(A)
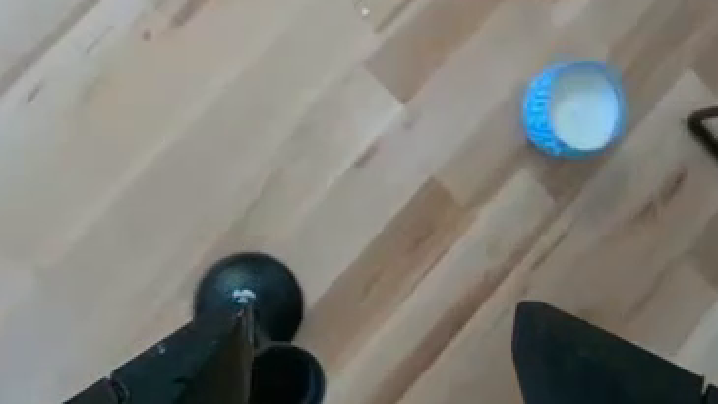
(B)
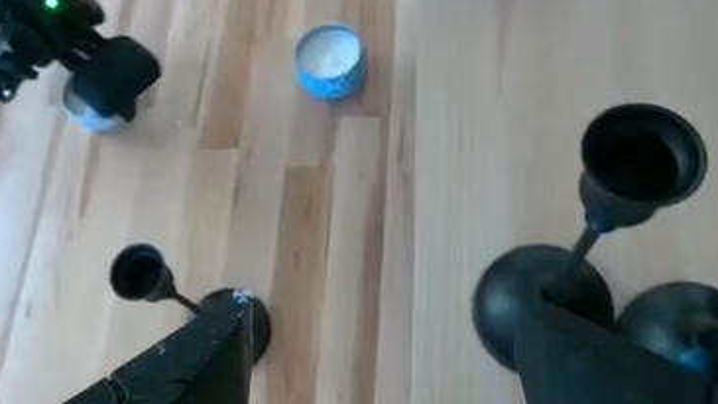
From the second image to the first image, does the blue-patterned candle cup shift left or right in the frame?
Right.

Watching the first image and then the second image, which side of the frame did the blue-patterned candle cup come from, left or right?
Right.

